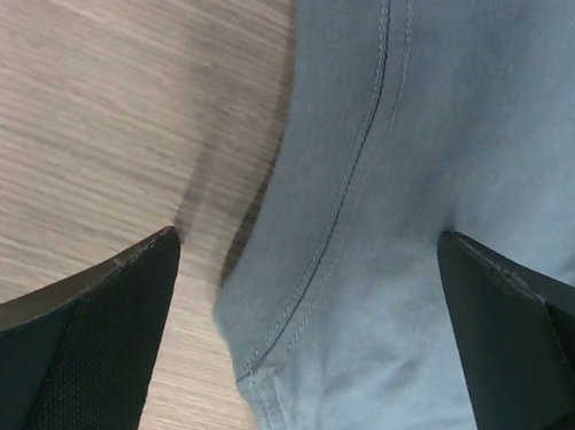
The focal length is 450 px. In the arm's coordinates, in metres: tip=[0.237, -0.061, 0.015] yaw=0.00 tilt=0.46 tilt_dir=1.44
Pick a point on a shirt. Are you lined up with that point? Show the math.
Shirt: pixel (472, 80)
Spot straight below the gripper: (311, 237)
Gap right in the picture ~ 0.048 m
Gap up in the picture ~ 0.052 m
Picture right, in the arm's axes = (cos(yaw), sin(yaw)) = (cos(0.00), sin(0.00)) = (1.000, 0.000)
Picture up, in the arm's axes = (-sin(yaw), cos(yaw)) = (0.000, 1.000)
Move = gap right * picture right + gap up * picture up = 0.048 * (1.000, 0.000) + 0.052 * (0.000, 1.000) = (0.048, 0.052) m
Target = tip + move = (0.237, -0.061) + (0.048, 0.052) = (0.285, -0.009) m
Length of the move = sqrt(0.048**2 + 0.052**2) = 0.071 m
Lined up (within 0.02 m)? 0.071 >= 0.02, so no
